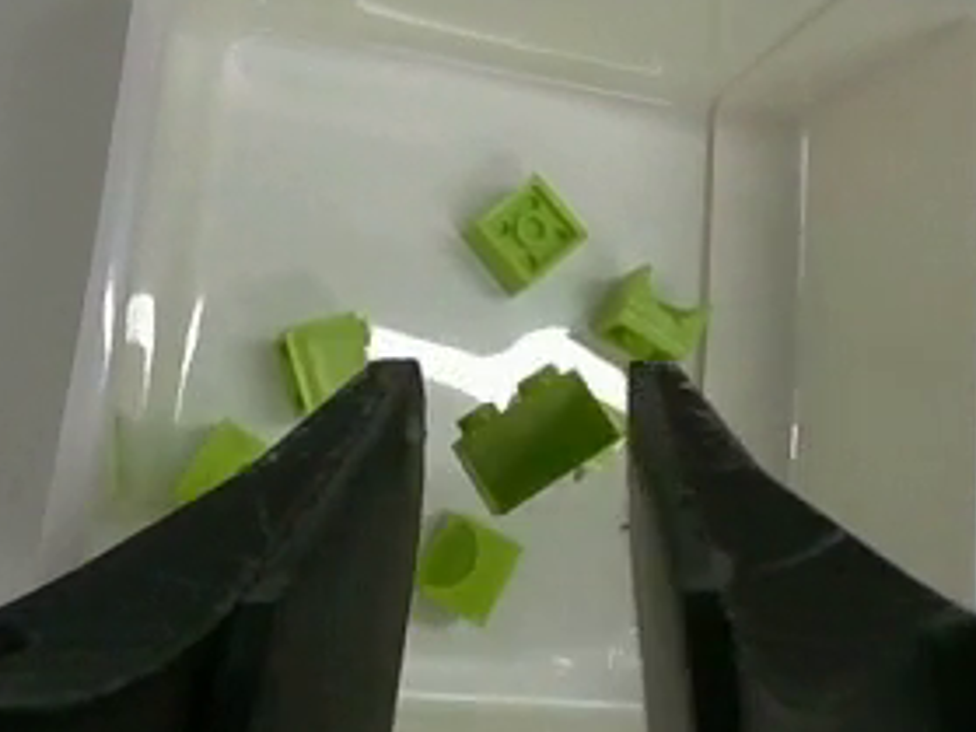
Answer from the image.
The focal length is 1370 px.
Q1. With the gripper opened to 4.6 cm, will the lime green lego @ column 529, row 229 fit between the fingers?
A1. Yes

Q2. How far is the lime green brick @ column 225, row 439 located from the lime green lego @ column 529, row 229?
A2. 6.8 cm

